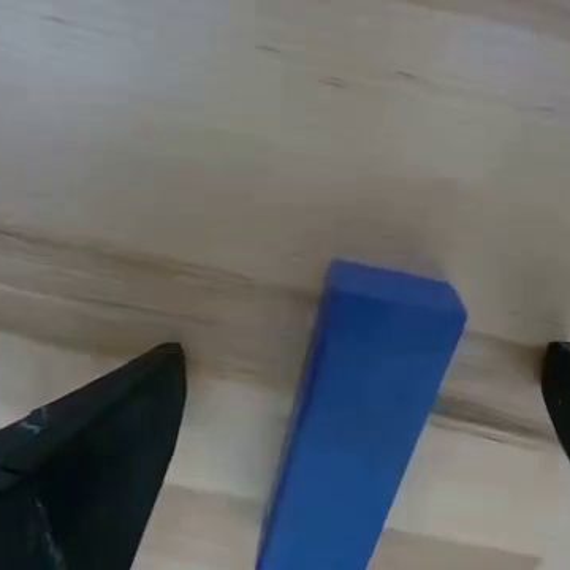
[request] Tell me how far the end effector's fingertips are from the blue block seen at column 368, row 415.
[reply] 1.4 cm.
